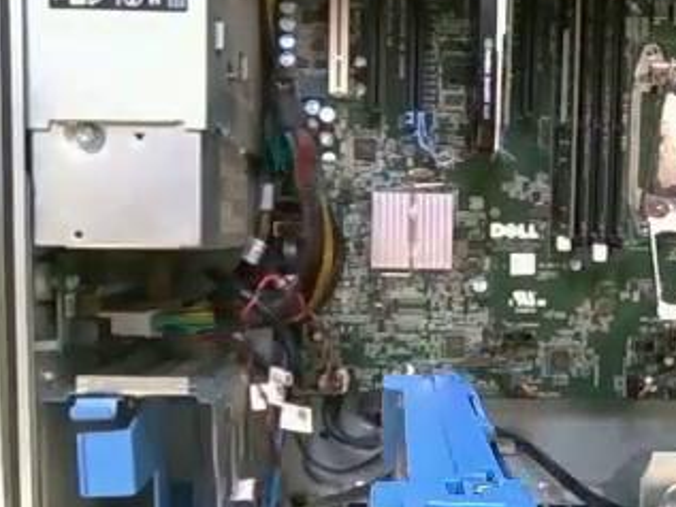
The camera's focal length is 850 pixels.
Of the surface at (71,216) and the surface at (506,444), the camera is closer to the surface at (71,216).
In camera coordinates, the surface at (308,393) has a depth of 477 millimetres.
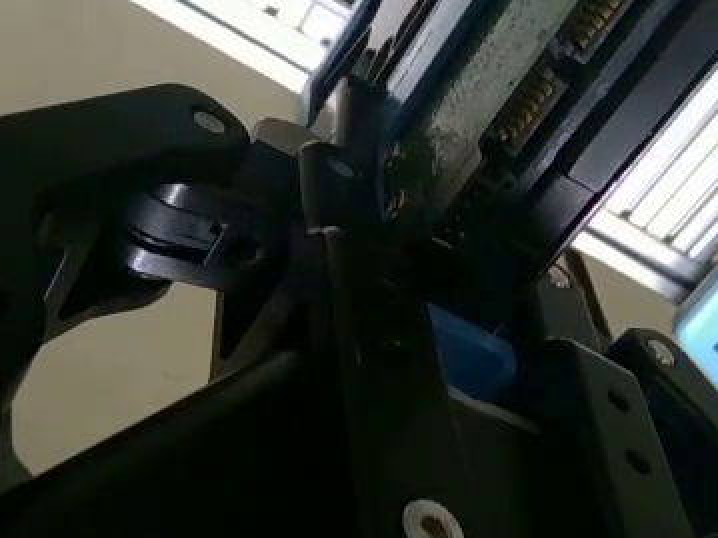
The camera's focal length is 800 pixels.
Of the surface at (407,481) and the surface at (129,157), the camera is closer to the surface at (407,481).
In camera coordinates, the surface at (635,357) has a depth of 118 millimetres.
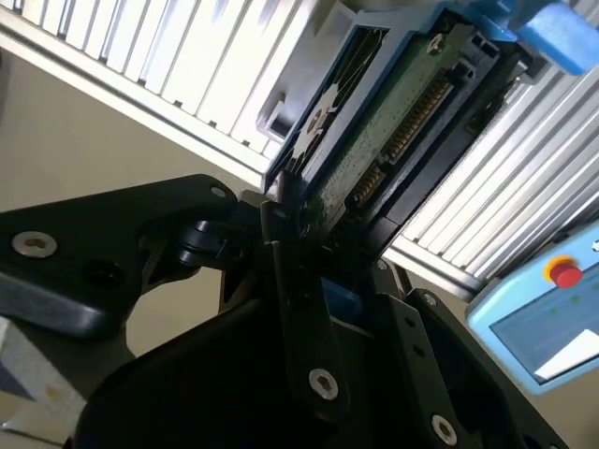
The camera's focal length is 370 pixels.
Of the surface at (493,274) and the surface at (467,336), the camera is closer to the surface at (467,336).
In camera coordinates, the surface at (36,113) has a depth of 1201 millimetres.
